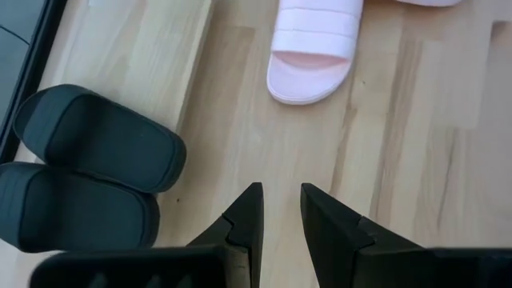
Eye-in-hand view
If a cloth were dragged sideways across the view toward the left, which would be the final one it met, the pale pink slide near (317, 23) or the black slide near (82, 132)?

the black slide

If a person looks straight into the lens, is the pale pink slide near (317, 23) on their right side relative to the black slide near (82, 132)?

no

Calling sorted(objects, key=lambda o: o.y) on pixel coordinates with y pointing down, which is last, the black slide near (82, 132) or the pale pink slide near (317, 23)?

the black slide

